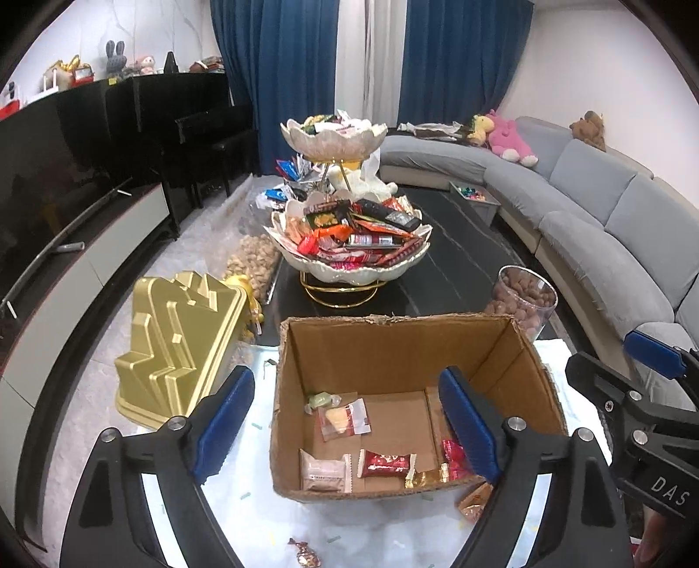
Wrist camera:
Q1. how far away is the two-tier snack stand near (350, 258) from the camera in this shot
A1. 40.8 cm

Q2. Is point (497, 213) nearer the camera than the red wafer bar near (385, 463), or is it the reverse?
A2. the red wafer bar near (385, 463)

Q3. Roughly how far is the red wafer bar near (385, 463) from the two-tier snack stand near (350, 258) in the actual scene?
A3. 28.9 cm

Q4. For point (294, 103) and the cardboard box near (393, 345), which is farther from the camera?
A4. point (294, 103)

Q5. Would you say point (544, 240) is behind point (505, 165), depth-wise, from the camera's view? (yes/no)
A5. no

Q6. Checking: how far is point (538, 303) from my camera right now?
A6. 31.7 cm

